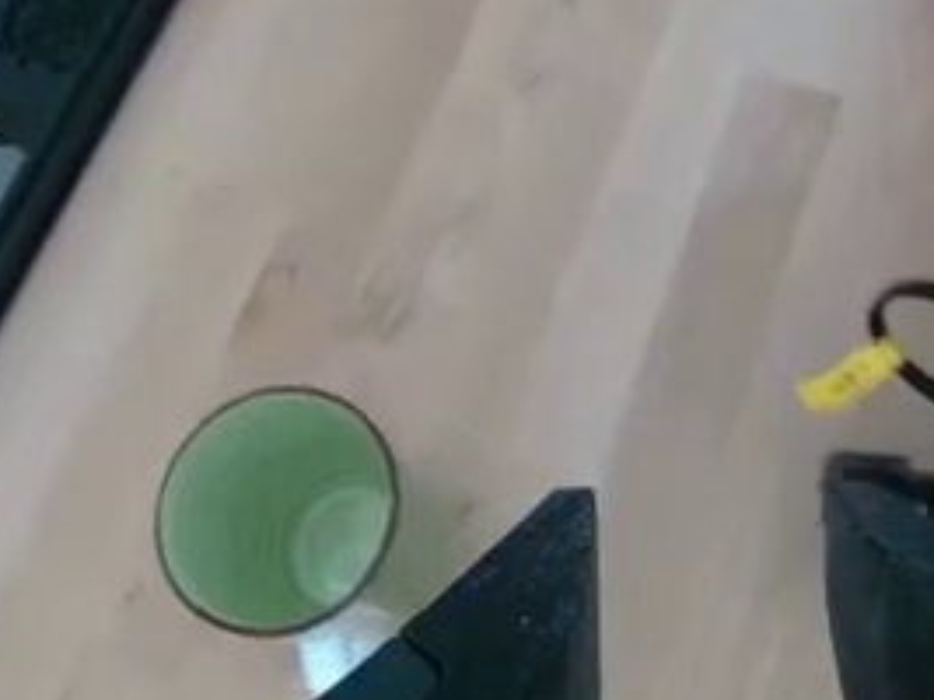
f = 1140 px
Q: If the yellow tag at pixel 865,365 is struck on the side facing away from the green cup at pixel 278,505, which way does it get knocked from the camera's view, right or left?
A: left
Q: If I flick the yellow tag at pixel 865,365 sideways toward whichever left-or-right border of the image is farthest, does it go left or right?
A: left
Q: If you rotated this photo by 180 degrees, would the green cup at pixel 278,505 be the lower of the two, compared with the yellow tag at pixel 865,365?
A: no
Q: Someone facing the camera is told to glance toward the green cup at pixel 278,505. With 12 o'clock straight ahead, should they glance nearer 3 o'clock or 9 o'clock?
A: 3 o'clock
